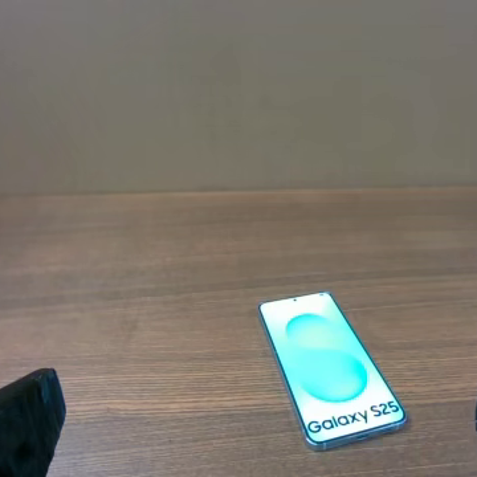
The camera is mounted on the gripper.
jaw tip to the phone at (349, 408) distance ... 8.3 in
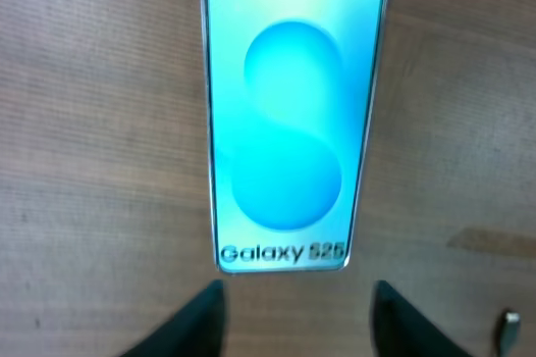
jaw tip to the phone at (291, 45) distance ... 3.7 in
